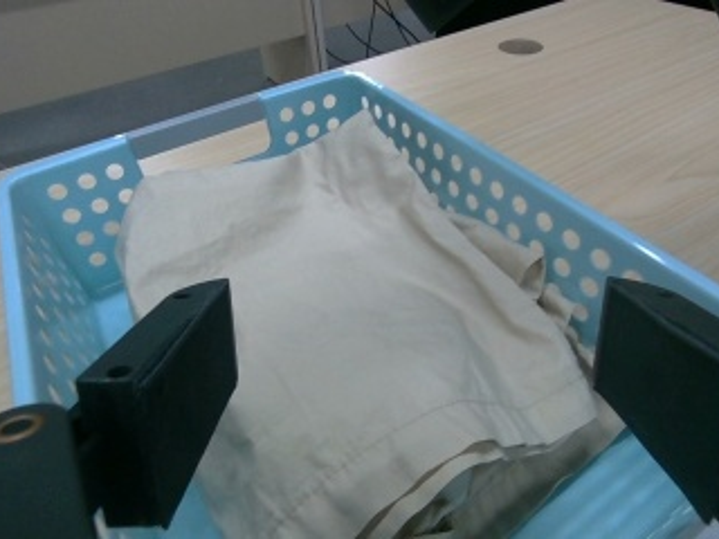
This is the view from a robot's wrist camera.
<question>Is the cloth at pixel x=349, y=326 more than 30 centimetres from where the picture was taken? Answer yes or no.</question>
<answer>No</answer>
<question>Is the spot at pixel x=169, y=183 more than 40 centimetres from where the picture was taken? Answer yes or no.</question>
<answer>No</answer>
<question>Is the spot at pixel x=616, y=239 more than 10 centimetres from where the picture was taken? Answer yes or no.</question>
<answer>Yes</answer>
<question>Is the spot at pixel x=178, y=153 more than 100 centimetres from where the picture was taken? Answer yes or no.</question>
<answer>No</answer>
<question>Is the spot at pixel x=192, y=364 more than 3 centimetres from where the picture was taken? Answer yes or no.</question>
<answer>Yes</answer>
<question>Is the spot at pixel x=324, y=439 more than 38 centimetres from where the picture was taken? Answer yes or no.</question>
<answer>No</answer>
